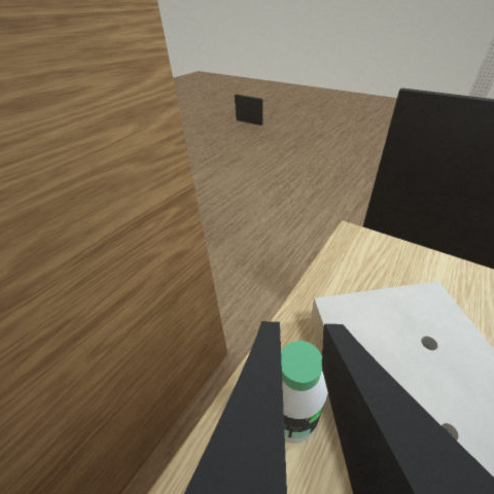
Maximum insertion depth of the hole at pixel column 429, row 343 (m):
0.015
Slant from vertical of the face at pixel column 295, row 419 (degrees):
0
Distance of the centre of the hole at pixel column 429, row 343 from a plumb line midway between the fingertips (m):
0.170
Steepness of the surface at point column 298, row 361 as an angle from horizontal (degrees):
0
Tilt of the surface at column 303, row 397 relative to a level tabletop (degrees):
64
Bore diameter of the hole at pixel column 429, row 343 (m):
0.015
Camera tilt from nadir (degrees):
49
